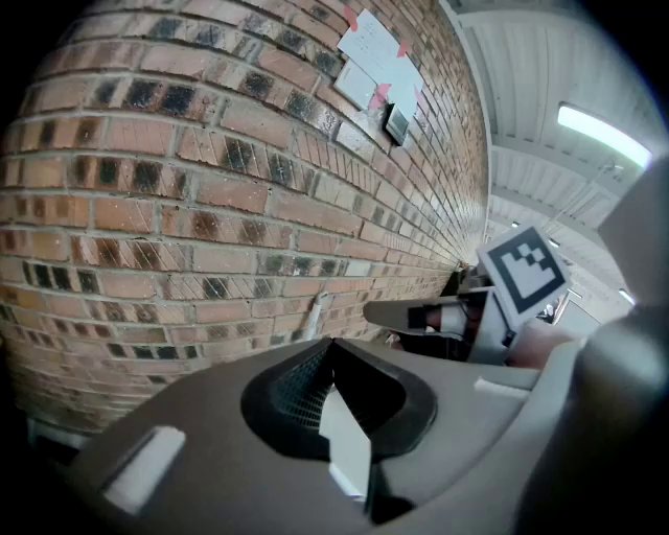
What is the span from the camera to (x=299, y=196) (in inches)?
11.34

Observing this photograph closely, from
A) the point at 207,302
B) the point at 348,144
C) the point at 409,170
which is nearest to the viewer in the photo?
the point at 207,302

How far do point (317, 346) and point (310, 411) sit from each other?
44 millimetres

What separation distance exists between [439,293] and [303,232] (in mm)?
2181

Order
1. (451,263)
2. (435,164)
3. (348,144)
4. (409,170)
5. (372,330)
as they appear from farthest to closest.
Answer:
(451,263) → (372,330) → (435,164) → (409,170) → (348,144)

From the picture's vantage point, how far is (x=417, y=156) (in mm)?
440

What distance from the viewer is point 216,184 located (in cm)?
19.4

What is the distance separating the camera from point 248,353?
377 mm

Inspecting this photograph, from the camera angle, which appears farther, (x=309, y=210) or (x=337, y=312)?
(x=337, y=312)

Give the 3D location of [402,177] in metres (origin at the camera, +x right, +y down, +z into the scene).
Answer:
(0.214, -0.281, 0.440)

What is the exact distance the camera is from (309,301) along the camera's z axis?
435 millimetres

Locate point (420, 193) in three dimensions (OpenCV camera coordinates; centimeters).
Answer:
(33.7, -28.4, 54.7)

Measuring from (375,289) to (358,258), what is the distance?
22.8 cm

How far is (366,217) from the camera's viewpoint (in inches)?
16.62

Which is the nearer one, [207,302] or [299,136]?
[299,136]

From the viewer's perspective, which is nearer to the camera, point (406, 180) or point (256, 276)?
point (256, 276)

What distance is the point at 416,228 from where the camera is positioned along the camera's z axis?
25.16 inches

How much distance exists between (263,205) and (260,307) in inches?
9.06

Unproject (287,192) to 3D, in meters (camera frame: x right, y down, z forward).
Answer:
(-0.088, -0.135, 0.270)

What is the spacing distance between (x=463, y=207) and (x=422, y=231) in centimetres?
80.8

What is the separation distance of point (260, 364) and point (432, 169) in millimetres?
781

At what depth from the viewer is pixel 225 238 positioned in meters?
0.24

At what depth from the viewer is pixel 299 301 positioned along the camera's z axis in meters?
0.41
